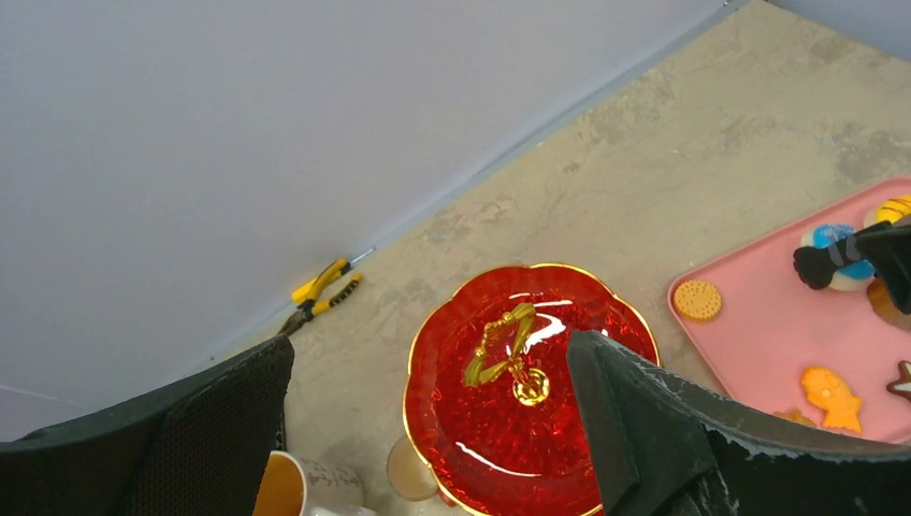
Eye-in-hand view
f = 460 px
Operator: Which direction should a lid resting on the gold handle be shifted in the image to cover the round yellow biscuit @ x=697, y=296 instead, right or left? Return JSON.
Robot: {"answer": "right"}
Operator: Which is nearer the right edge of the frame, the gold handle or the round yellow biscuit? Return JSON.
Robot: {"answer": "the round yellow biscuit"}
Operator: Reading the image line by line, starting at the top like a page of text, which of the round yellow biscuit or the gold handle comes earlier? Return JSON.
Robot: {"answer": "the round yellow biscuit"}
